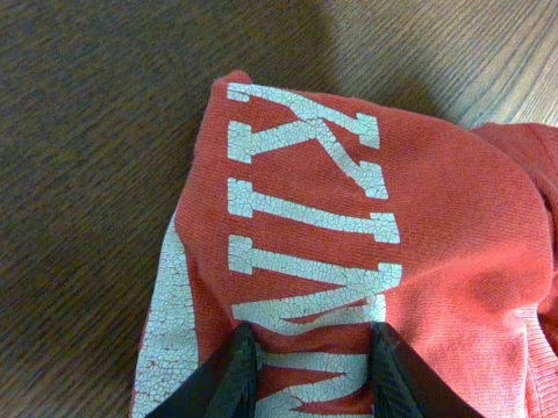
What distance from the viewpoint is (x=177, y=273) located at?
9.4 cm

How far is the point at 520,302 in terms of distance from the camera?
0.10 meters

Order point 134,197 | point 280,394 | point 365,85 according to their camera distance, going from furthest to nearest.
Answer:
point 365,85 > point 134,197 > point 280,394

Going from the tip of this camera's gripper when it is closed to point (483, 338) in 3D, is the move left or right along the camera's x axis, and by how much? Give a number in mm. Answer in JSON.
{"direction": "right", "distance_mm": 50}

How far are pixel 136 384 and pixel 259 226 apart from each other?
46 mm

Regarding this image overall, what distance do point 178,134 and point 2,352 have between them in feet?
0.22

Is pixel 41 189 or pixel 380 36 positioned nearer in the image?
pixel 41 189

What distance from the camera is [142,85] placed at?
0.364 ft

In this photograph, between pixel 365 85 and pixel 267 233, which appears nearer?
pixel 267 233

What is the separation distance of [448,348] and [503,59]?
0.500 ft

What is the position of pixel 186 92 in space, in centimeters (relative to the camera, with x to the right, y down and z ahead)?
(-2.7, -3.5, 11.5)

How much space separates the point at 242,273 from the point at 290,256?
0.01 m

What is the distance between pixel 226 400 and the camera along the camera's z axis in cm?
6.7

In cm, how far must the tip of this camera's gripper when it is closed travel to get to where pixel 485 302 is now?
5.2

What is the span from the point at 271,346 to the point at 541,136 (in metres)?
0.11

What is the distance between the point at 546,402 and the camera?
0.11m

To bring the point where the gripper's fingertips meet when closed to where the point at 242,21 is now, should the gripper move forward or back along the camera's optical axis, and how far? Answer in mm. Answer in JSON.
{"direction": "forward", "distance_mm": 30}

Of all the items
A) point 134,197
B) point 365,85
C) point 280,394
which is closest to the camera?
point 280,394

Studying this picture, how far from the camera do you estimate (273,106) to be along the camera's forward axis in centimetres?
9.7

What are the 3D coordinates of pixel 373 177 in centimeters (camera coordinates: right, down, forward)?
(2.5, -0.8, 9.6)

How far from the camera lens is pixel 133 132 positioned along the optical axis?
10.9 cm

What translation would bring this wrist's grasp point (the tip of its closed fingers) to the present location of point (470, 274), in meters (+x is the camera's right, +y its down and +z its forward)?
(0.045, -0.016, 0.005)

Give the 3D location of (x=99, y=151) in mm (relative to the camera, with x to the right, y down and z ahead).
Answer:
(-47, -15, 105)

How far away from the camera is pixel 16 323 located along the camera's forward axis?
9.4 cm

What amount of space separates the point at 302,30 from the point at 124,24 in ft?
0.19

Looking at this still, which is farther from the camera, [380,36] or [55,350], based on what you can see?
[380,36]

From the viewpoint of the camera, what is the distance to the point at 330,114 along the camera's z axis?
98 mm
